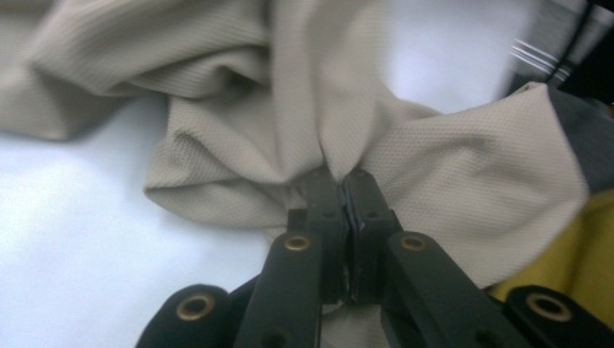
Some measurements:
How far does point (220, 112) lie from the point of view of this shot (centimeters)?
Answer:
11.9 cm
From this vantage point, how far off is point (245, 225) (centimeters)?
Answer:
11.6 cm
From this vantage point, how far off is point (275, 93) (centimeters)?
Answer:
10.5 cm
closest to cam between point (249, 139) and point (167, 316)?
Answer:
Point (167, 316)
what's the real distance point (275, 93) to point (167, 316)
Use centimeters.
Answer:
7.3 cm
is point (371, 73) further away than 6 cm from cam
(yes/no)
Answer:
Yes
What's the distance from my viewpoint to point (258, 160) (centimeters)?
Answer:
10.2 cm
